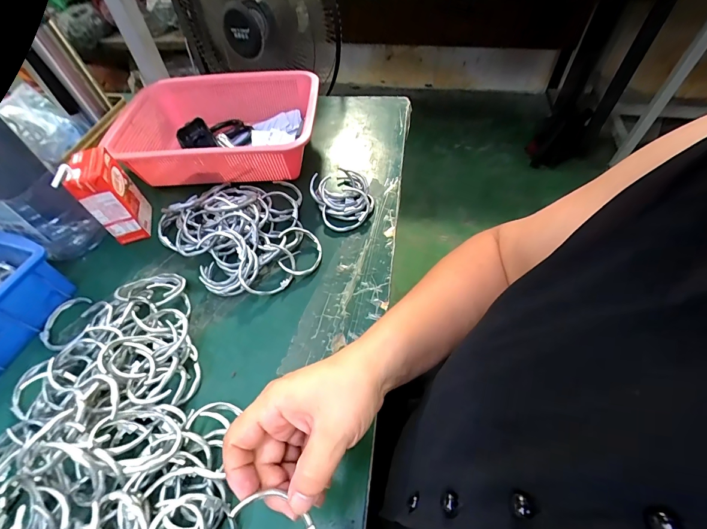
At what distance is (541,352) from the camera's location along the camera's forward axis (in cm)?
18.1

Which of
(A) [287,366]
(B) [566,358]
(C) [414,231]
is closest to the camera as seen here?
(B) [566,358]

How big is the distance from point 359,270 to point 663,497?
321mm

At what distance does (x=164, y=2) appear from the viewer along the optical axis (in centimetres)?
133.5

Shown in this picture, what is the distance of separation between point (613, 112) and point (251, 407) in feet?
6.80

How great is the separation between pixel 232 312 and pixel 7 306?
22.8cm

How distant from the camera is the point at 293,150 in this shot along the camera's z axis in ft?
1.53

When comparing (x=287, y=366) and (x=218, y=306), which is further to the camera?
(x=218, y=306)

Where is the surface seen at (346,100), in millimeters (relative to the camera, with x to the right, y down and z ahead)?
(-13, -313, 648)

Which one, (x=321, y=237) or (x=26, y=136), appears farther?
(x=26, y=136)

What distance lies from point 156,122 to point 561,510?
2.254 feet

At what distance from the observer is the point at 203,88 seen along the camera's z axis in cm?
59.1

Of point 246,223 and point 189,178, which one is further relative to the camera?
point 189,178

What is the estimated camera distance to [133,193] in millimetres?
465

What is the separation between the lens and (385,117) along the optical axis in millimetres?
612

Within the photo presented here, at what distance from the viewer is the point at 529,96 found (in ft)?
6.75

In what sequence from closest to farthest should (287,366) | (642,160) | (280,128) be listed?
(642,160), (287,366), (280,128)

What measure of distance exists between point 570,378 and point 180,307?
0.39 meters

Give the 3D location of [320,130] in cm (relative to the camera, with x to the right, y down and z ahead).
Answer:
(-5.7, -23.5, 59.4)

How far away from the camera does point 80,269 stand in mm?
448

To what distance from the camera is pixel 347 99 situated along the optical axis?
648 millimetres

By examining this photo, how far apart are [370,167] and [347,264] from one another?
18.8cm

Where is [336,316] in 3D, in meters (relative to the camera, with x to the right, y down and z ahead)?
(-0.019, 0.058, 0.379)
